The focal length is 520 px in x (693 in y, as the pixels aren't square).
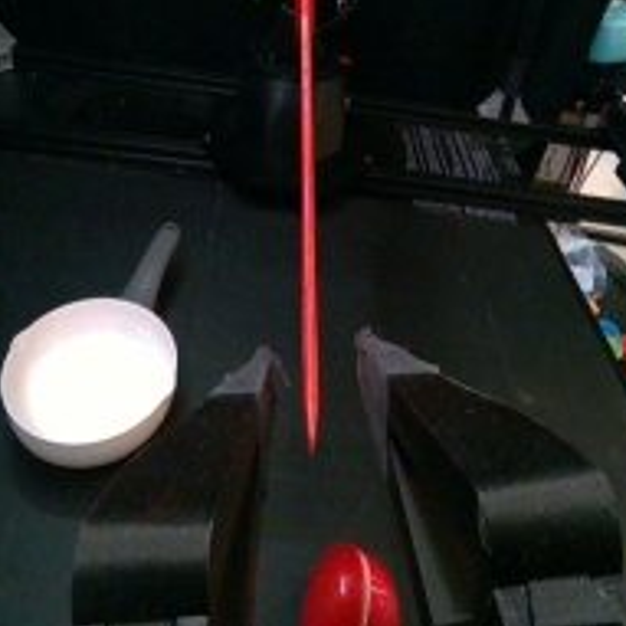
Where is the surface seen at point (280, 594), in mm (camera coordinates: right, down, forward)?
(-20, 127, 313)

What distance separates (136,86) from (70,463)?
1.642ft

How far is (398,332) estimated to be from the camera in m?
0.465

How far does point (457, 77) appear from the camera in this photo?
76.8 cm

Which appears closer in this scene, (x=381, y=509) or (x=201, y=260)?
(x=381, y=509)

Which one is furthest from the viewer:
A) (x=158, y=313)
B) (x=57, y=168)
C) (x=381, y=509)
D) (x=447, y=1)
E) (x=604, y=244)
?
(x=604, y=244)

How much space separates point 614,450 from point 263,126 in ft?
1.346

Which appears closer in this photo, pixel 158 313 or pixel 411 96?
pixel 158 313

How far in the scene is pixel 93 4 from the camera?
2.293ft

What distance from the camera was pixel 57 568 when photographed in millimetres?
304

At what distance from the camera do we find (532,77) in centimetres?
75.8

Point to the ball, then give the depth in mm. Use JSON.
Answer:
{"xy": [345, 614], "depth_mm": 262}

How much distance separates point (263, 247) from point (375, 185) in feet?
0.543

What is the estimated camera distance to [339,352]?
0.441 m

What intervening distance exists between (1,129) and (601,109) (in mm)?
874

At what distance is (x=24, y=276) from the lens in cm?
45.1

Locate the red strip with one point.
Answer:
[309,195]

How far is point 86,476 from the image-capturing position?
13.47 inches

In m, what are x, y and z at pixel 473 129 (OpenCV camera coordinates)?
(0.237, -0.204, 0.752)
